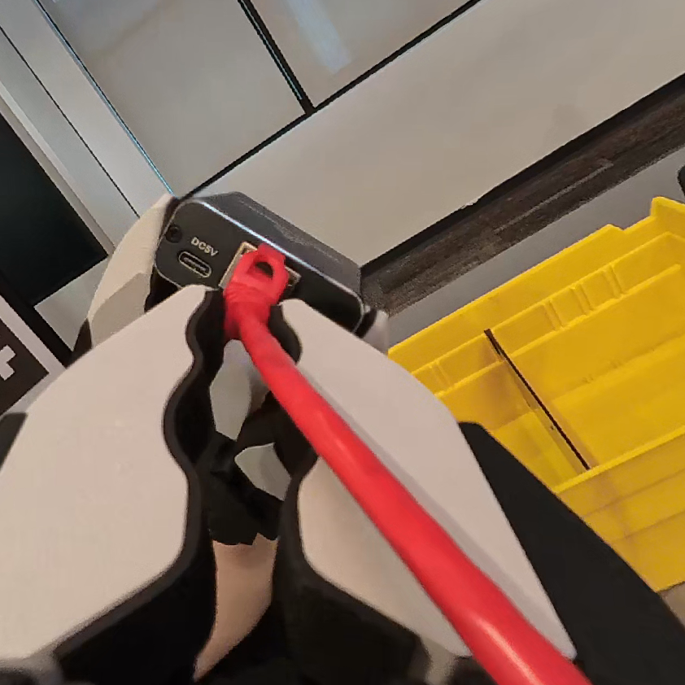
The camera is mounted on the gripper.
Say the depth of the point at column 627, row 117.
It's 2960 mm away.
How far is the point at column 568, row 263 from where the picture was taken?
497 mm from the camera.
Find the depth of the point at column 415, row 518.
Roughly 74 mm from the viewpoint.
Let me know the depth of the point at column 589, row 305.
I'd say 508 mm.
